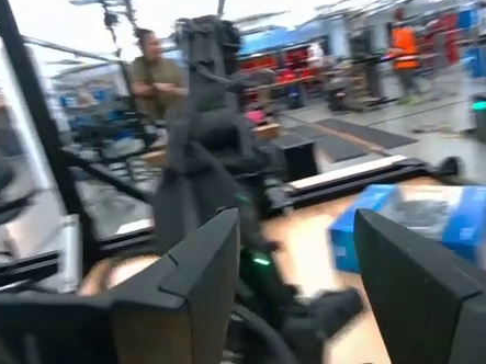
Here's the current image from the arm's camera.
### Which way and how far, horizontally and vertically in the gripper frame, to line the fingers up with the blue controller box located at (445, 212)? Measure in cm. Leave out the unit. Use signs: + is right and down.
(22, 16)

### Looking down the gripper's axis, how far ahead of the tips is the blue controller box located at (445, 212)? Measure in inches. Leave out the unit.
12

